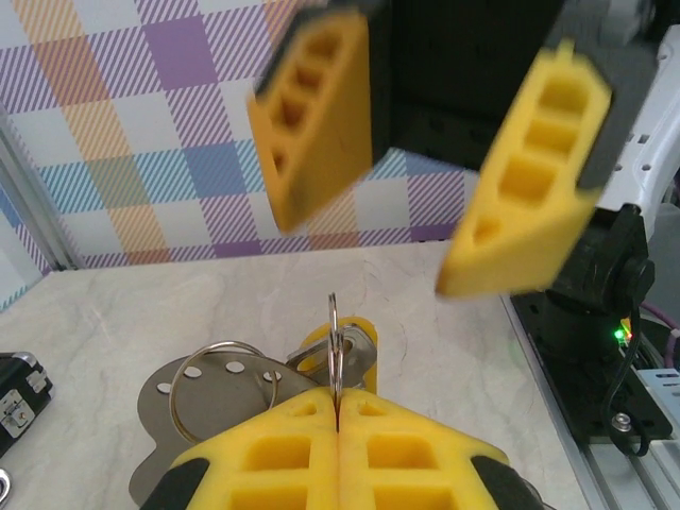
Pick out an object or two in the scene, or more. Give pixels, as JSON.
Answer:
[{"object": "thin silver split ring", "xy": [217, 388]}, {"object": "keyring", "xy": [333, 328]}]

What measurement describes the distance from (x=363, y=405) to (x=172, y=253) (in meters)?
0.755

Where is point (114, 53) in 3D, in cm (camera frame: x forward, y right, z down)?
(60.3, -32.1, -29.6)

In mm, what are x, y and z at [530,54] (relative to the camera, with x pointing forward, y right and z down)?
(123, 59, -60)

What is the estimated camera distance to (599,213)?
0.311 metres

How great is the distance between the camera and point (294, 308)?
20.77 inches

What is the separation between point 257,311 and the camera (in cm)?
53.2

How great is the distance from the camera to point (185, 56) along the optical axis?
598mm

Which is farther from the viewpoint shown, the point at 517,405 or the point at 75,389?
the point at 75,389

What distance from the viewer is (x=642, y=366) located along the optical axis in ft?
1.256

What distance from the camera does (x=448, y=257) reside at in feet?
0.307

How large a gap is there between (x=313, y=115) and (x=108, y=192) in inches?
28.41

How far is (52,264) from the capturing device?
767 mm

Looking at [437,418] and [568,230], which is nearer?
[568,230]

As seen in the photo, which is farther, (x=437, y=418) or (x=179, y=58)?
(x=179, y=58)

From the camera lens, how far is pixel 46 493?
350 mm

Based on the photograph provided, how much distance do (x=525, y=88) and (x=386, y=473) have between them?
90 mm

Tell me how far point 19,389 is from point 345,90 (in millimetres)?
452
